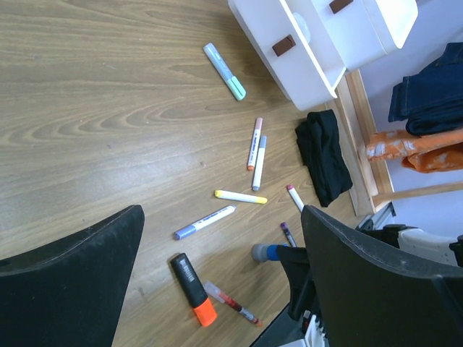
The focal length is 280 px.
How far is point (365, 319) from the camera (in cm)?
8.0
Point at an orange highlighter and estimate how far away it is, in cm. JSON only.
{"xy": [192, 285], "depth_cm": 38.9}
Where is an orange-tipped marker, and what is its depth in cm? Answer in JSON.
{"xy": [253, 153], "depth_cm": 55.1}
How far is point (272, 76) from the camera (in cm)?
67.1
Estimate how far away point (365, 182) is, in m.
0.800
